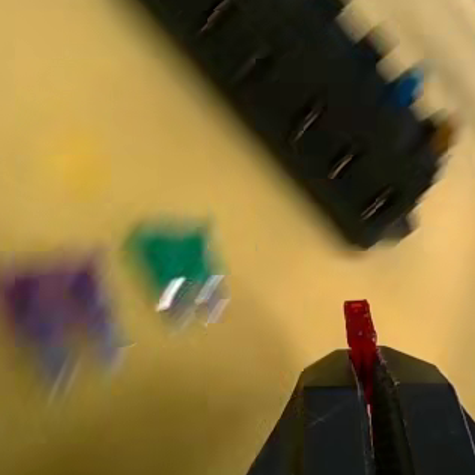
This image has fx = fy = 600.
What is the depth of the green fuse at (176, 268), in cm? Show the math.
Actual size ≈ 2.1 cm
Edges: (161, 226), (193, 314)
Apparent size = √((193 − 161)² + (314 − 226)²) = 94 px
Distance = focal length × actual size ÷ apparent size = 600 × 2.1 ÷ 94 = 13.4 cm
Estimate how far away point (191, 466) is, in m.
0.105
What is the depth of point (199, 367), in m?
0.117
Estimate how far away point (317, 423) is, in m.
0.071
